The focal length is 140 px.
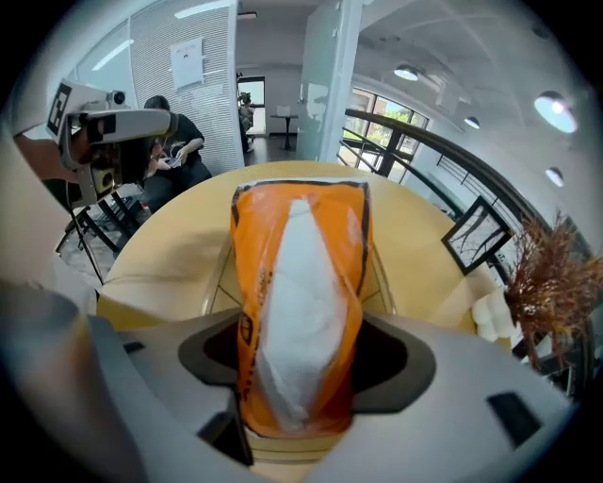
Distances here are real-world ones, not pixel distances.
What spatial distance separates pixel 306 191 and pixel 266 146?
12.336ft

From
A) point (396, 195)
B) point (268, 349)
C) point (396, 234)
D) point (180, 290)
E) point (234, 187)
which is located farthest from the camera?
point (396, 195)

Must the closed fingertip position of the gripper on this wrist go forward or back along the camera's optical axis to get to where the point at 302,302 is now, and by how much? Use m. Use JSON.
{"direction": "back", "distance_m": 0.053}

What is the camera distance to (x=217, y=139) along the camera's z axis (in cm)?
114.3

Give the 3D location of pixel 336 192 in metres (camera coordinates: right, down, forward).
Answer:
(0.019, -0.026, 0.074)

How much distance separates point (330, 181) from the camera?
0.259 feet

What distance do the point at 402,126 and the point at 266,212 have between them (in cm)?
102.2

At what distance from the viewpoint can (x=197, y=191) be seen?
12.80 inches

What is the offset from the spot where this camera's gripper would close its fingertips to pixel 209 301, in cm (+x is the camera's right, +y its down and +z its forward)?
(-12.0, 3.1, 6.0)

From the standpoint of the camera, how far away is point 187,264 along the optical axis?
0.196 m

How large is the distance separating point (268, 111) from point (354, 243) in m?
4.590

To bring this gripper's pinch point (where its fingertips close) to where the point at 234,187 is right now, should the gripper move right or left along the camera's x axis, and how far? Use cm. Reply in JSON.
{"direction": "left", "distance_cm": 17.2}

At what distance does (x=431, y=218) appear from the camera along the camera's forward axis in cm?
33.9

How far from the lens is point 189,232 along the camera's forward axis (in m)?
0.237

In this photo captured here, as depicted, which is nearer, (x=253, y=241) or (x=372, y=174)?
(x=253, y=241)

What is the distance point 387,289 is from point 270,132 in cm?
462.6

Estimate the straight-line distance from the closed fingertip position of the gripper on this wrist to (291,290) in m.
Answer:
0.062

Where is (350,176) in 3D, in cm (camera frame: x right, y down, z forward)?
(16.3, -21.2, 43.9)

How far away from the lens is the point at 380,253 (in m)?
0.245

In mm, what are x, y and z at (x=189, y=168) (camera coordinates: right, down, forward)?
(-892, -571, 885)

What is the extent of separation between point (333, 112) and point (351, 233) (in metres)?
1.573

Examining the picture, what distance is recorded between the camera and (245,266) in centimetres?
6.2

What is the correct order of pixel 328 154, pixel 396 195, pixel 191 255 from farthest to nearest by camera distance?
1. pixel 328 154
2. pixel 396 195
3. pixel 191 255

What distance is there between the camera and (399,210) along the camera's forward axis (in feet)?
1.123

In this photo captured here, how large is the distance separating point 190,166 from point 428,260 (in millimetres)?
1469

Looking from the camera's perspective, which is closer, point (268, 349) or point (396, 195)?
point (268, 349)

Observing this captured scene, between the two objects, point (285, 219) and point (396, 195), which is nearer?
point (285, 219)
